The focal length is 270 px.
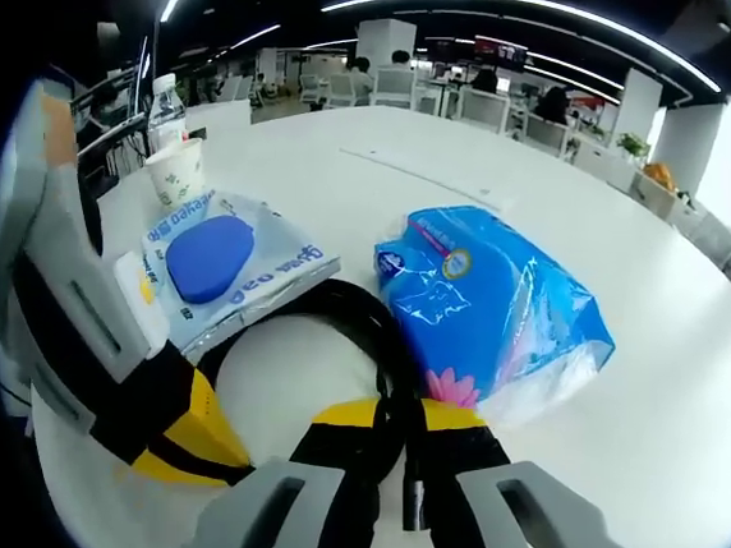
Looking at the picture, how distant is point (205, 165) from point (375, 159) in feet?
1.05

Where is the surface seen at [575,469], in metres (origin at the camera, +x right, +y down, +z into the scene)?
(0.114, 0.112, 0.087)

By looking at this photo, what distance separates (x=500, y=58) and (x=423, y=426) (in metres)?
3.45

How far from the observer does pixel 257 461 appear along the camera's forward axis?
10.2cm

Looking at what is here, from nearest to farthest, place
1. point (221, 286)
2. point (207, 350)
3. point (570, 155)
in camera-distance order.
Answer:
point (207, 350)
point (221, 286)
point (570, 155)

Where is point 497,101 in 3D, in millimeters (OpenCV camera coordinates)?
(1076, -1496, 1772)

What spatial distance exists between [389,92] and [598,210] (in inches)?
102.80

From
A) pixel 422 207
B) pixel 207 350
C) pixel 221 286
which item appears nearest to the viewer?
pixel 207 350

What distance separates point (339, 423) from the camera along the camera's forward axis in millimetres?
86

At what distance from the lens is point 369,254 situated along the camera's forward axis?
22.3cm

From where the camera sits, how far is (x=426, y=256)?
15.9 centimetres

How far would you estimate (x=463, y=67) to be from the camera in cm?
242.3

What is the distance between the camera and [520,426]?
4.53 inches

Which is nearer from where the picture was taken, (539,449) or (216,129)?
(539,449)

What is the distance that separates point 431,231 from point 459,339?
0.07 meters

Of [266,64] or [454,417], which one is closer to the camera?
[454,417]

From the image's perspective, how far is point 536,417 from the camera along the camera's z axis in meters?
0.12

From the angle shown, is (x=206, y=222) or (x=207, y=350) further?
(x=206, y=222)

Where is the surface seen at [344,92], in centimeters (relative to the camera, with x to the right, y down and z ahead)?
(-34.0, -235.2, 295.7)

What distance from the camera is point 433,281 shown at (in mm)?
144

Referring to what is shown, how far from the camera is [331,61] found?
12.829ft

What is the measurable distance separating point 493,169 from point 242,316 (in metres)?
0.47

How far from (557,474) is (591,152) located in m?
2.97
